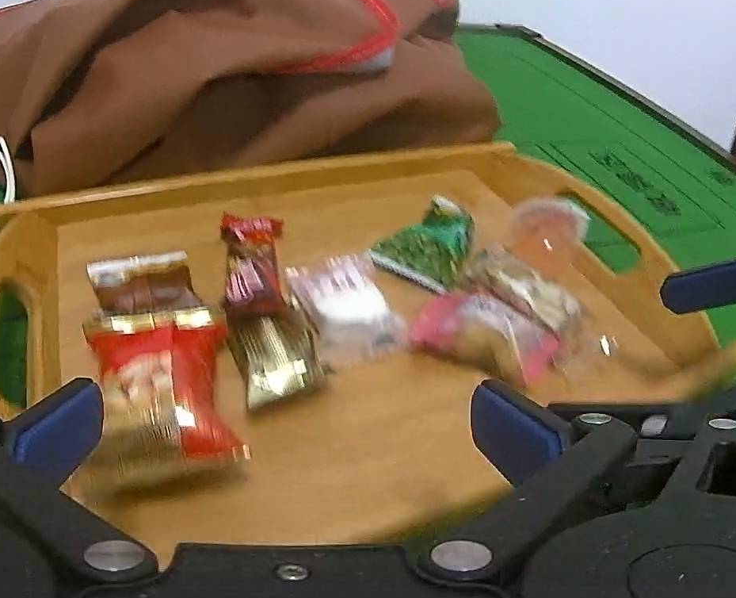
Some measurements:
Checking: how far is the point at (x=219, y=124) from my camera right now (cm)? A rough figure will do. 36 cm
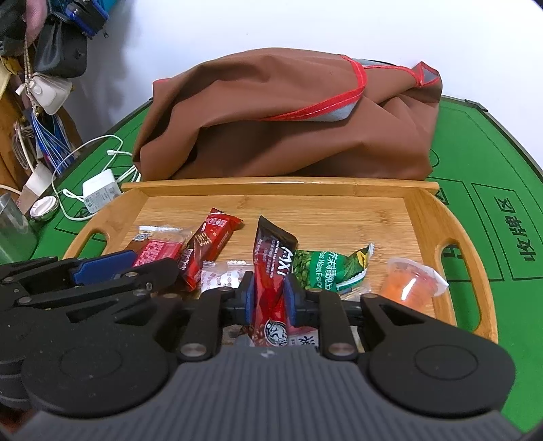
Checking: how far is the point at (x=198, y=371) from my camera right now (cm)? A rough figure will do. 5 cm
